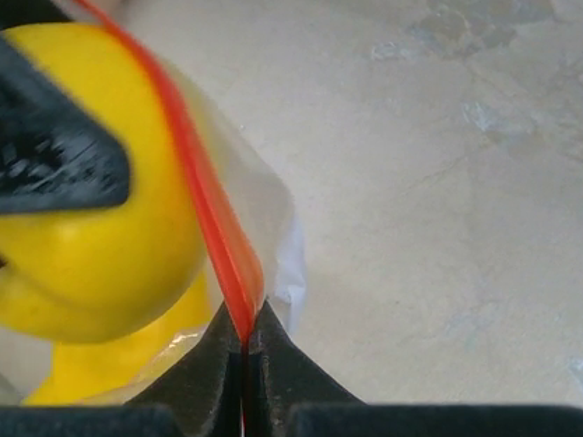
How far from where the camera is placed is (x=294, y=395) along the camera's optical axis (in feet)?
0.266

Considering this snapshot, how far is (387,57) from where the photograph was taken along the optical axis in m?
0.396

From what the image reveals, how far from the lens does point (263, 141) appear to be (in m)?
0.411

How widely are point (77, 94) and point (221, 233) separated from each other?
0.042 m

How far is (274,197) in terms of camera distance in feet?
1.292

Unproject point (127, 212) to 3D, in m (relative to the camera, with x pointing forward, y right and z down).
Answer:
(0.111, -0.034, -0.001)

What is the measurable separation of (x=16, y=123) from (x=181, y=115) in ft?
0.119

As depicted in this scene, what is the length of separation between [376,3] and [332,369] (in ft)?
0.853

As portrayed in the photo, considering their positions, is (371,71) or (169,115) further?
(371,71)

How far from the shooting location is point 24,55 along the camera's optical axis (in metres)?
0.088

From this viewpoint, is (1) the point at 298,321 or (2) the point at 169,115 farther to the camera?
(1) the point at 298,321

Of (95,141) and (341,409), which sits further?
(95,141)

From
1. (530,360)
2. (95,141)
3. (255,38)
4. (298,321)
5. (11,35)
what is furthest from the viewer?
(255,38)

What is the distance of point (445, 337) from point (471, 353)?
0.060 ft

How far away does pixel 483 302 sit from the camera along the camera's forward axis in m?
0.347

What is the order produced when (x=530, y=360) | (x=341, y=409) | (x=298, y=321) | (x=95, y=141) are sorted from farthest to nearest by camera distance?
(x=298, y=321) → (x=530, y=360) → (x=95, y=141) → (x=341, y=409)

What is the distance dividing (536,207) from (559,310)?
0.211 ft

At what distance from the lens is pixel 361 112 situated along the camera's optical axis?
39.4 cm

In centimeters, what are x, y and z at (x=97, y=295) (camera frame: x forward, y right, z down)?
(11.7, -4.3, 1.7)

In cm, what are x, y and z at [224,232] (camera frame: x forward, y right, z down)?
(11.9, -1.5, 0.3)

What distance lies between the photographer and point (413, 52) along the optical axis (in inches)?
15.42

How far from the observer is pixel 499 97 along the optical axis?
36.9 cm

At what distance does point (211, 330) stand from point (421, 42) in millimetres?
329
